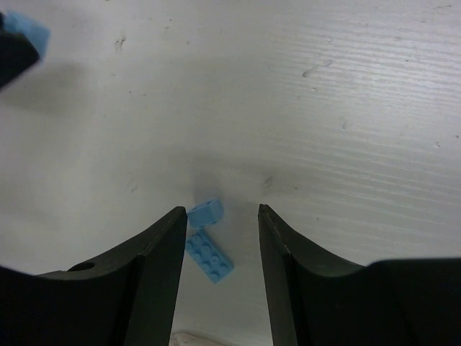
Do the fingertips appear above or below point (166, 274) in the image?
Above.
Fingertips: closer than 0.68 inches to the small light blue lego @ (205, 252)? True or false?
False.
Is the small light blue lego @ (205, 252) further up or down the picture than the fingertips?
Down.
